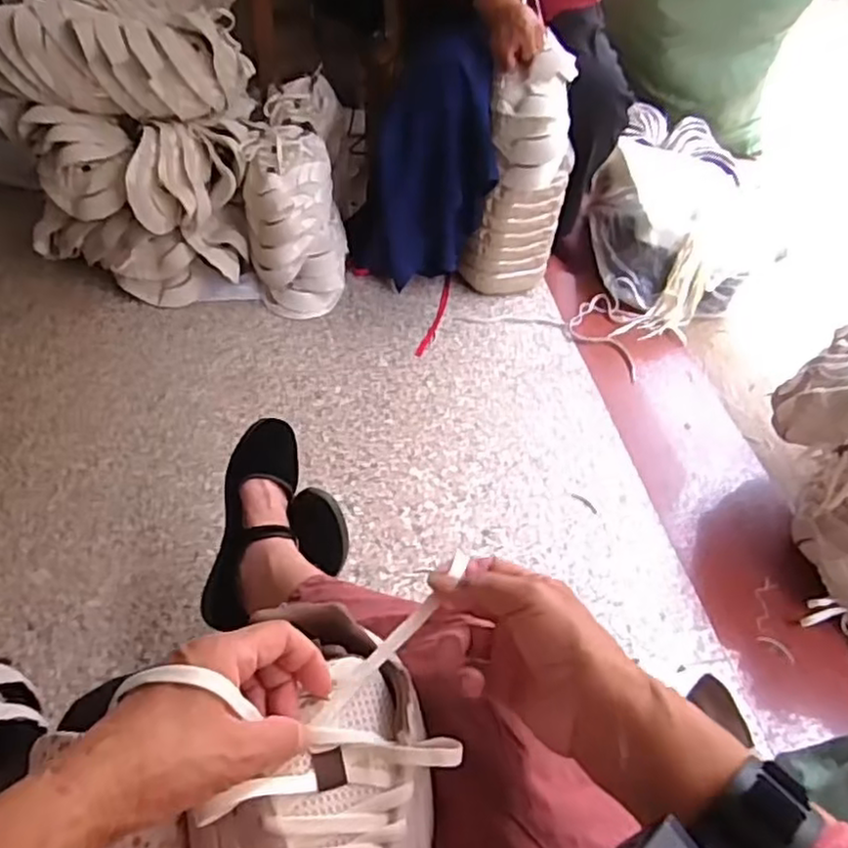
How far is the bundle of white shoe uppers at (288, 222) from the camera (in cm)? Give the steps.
Opposite edges: (283, 126), (306, 320)
Actual size ≈ 37.1 cm
Size in the image = sqrt((306 - 283)^2 + (320 - 126)^2) = 195 px
Focal length ≈ 690 px
Distance = focal length * actual size / size in the image = 690 * 37.1 / 195 = 131.3 cm
